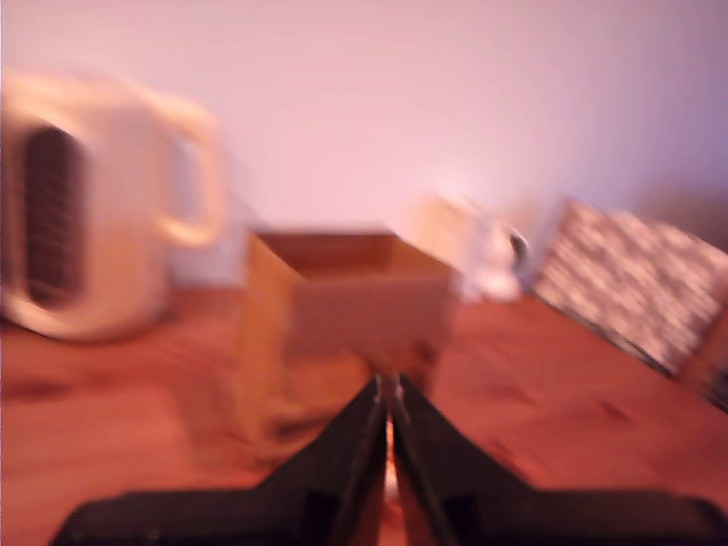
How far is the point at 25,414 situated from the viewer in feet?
1.458

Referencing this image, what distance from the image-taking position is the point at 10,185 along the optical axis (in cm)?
46.9

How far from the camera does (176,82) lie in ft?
1.991

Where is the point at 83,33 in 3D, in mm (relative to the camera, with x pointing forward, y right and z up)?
(552, -304, 262)

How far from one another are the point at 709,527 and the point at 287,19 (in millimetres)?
675

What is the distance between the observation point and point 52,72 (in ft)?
1.820

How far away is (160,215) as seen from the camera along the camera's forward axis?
0.555 meters

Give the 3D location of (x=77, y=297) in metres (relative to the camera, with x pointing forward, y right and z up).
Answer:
(0.528, -0.296, -0.021)

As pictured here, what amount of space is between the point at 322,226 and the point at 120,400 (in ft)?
1.260

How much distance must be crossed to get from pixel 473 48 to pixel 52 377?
665 millimetres

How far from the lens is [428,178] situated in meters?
0.805

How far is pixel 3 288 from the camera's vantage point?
1.711 feet

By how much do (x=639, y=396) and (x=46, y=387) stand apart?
648 millimetres

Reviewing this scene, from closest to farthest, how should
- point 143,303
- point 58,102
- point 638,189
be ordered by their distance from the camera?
point 58,102
point 143,303
point 638,189

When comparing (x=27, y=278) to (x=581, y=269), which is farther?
(x=581, y=269)

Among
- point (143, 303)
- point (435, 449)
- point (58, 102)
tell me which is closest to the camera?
point (435, 449)

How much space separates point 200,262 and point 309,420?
345 millimetres

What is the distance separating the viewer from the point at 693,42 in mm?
881

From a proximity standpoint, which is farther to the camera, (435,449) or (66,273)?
(66,273)

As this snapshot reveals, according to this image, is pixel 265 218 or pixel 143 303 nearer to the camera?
pixel 143 303

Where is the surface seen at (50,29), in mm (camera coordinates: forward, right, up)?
(539, -333, 261)

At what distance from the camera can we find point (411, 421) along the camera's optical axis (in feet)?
0.330

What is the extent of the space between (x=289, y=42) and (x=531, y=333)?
51.0cm
